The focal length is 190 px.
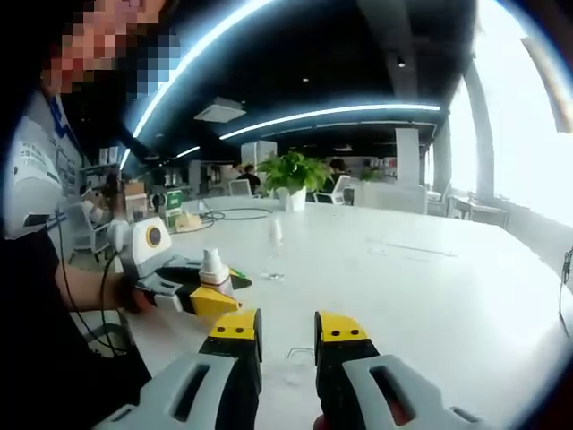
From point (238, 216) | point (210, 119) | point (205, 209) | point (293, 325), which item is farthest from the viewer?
point (210, 119)

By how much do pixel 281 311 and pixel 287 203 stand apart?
77.7 centimetres

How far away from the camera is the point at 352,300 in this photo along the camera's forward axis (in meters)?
0.268

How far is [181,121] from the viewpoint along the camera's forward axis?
11.168 ft

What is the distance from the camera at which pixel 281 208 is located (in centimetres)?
110.0

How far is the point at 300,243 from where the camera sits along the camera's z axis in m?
0.531

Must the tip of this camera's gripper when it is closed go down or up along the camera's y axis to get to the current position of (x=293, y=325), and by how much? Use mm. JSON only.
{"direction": "down", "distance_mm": 81}

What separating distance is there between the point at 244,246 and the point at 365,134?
530.6 cm

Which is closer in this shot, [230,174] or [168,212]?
[168,212]

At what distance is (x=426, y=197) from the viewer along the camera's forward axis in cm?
98.1

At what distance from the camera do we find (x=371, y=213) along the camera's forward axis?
3.065 ft

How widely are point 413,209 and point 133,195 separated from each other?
167.1cm

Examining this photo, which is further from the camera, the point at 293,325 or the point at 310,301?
the point at 310,301

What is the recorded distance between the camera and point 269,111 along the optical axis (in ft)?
11.915

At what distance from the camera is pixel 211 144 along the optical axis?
5.058m

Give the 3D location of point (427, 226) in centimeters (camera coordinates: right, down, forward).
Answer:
(57.1, 2.3, 67.4)

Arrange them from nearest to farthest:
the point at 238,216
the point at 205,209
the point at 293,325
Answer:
the point at 293,325 → the point at 238,216 → the point at 205,209

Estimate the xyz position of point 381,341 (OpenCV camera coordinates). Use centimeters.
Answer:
(10.5, 14.6, 17.8)

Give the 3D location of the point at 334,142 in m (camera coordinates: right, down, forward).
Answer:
(1.164, -2.289, 5.166)

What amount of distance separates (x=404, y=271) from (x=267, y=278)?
10.97 inches

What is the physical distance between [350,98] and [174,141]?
4.690 m

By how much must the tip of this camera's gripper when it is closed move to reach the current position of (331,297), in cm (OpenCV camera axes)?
(4.7, 6.6, 15.1)

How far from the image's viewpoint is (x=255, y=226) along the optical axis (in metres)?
0.714

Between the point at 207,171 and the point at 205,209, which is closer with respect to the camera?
the point at 205,209

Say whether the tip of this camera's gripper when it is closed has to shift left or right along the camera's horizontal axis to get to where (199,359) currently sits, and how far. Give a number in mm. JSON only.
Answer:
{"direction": "left", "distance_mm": 48}

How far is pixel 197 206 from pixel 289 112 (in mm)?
3440

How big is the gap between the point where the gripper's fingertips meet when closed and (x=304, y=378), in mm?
101
